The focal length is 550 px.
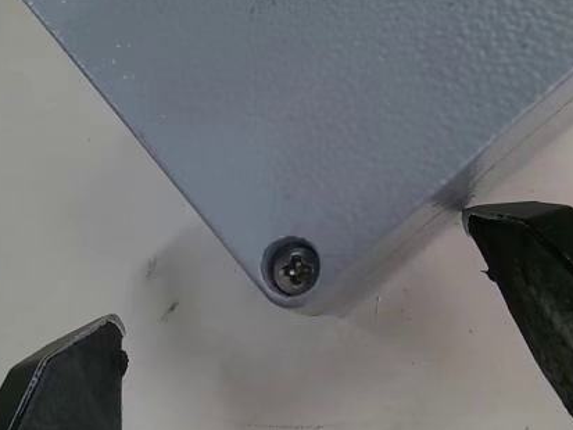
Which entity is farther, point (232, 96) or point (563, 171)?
point (563, 171)

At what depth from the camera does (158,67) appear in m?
0.09

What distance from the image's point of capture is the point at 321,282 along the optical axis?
73 mm

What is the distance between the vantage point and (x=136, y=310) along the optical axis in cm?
13.4

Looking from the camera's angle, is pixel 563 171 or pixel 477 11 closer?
pixel 477 11

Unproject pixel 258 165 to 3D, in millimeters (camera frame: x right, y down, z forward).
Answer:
(-4, -7, 78)

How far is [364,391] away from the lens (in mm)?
118

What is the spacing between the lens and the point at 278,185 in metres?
0.08

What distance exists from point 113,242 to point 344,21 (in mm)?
90

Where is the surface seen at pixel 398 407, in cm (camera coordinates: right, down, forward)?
(2.4, 4.2, 11.6)

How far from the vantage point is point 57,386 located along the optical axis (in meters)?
0.08

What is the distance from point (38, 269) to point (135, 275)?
0.103 feet

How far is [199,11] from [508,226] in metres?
0.06

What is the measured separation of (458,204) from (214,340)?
2.52 inches

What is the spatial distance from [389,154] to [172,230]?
79 mm

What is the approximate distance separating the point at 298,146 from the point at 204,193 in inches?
0.60

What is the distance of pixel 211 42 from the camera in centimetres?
8.4

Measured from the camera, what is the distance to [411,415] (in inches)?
4.54

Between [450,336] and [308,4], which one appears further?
[450,336]

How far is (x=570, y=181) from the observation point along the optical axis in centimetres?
11.9

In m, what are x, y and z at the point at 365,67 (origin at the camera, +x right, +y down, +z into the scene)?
(0.011, -0.020, 0.077)
